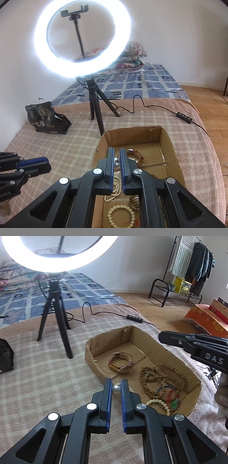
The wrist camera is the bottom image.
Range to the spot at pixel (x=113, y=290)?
Approx. 173 cm
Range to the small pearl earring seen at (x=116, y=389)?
Approx. 12 cm
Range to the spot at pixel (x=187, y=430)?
Approx. 5 cm
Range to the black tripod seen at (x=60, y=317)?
Approx. 28 cm
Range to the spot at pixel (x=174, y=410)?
Approx. 24 cm
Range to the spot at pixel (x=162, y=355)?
Approx. 32 cm
